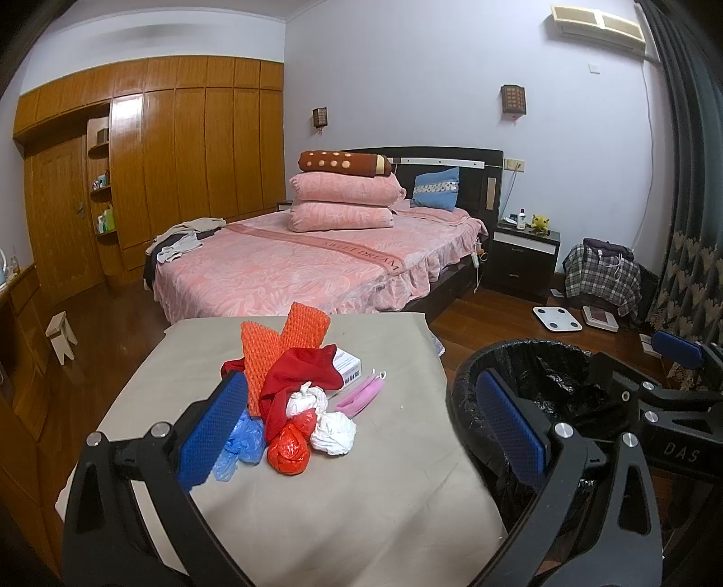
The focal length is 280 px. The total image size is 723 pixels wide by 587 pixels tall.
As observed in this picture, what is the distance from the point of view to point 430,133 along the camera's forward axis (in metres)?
2.11

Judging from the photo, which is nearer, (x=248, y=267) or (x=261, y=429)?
(x=261, y=429)

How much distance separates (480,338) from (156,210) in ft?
10.55

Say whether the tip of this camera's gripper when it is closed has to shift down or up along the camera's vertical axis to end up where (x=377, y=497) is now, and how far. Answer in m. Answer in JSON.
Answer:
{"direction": "down", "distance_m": 0.184}

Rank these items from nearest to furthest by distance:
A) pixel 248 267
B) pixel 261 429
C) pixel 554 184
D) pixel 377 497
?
pixel 377 497
pixel 261 429
pixel 248 267
pixel 554 184

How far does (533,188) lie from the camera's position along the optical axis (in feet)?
5.68

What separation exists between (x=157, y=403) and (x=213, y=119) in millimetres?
3379

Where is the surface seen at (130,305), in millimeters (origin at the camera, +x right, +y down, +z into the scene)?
(-2084, 79, 1835)

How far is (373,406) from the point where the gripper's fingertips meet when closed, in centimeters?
27.2

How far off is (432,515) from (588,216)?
7.292ft

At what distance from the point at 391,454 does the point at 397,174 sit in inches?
98.94

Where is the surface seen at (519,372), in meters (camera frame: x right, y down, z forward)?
(0.298, 0.146, 0.457)

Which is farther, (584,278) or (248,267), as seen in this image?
(584,278)

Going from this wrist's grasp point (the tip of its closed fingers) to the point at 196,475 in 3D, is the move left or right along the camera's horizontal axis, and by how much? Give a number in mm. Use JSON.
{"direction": "left", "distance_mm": 53}

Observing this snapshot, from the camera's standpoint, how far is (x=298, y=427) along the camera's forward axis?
0.968 feet

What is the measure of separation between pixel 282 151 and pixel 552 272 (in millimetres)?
3507

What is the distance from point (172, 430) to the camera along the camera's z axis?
0.06 metres

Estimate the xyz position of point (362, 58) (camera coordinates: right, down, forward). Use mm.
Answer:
(-10, -2549, 2151)

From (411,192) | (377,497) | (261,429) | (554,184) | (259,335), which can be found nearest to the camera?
(377,497)

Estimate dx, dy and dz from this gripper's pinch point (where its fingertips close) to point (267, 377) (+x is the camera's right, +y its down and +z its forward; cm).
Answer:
(-11.5, 6.4, 18.1)

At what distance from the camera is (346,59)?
2263 mm

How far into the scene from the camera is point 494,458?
24.6cm

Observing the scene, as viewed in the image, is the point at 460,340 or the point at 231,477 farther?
the point at 460,340

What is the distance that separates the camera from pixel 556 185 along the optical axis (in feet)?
5.27

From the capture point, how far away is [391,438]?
0.32m

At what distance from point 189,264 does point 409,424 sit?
121.5 cm

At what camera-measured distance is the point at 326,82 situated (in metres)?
2.55
